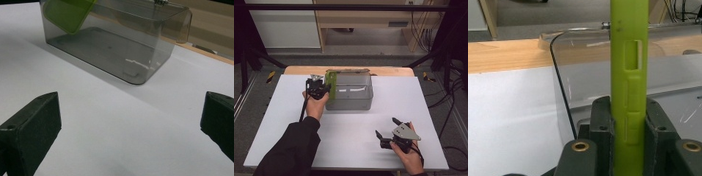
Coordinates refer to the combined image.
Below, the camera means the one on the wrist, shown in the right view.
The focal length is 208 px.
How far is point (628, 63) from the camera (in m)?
0.086
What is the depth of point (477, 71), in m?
0.285
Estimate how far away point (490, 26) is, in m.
1.231
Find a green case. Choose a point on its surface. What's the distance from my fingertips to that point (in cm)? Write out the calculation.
Where the fingertips would meet: at (621, 115), depth ≈ 11.4 cm
Green case: at (628, 83), depth ≈ 8.8 cm
Forward = object depth - fingertip depth = 8.8 - 11.4 = -2.6 cm
Right of the fingertips ≈ 0.1 cm
Down from the fingertips ≈ -1.5 cm
Total distance = √(forward² + right² + down²) = √((-2.6)² + 0.1² + (-1.5)²) = 3.0 cm
